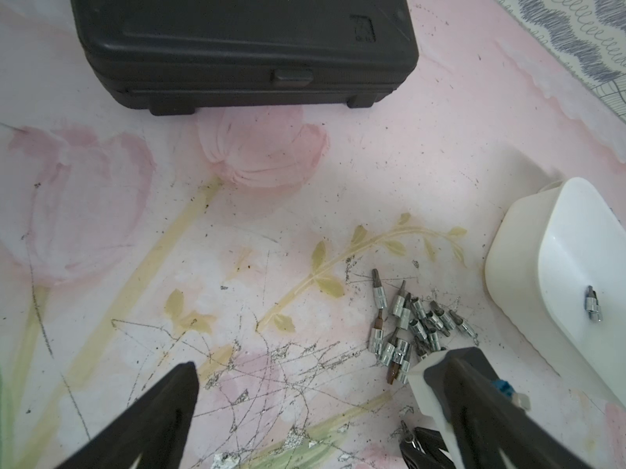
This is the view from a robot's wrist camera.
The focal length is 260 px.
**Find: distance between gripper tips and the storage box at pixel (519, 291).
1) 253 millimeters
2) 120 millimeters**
1) 253 millimeters

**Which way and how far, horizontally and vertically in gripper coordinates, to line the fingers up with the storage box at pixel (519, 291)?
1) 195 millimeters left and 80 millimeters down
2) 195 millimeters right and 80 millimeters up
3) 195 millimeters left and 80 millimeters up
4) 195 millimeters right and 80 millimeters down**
4) 195 millimeters right and 80 millimeters down

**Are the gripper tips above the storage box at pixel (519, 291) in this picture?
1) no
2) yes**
1) no

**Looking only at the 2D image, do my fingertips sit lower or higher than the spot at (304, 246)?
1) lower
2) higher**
1) lower

